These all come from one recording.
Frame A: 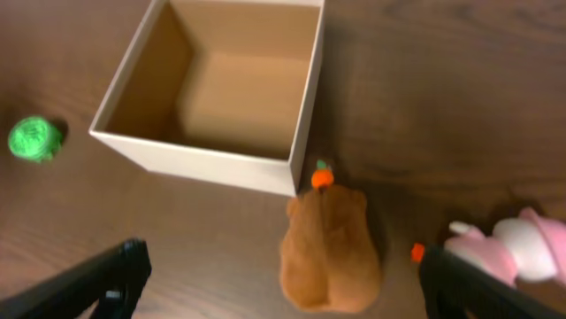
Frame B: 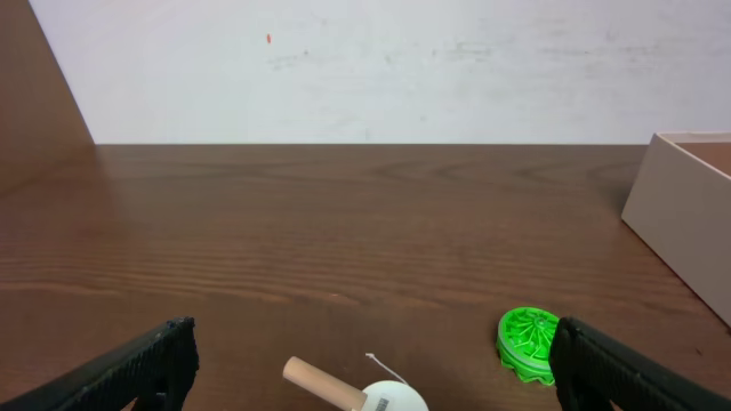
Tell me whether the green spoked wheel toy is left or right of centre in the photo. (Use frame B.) right
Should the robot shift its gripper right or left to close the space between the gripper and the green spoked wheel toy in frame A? left
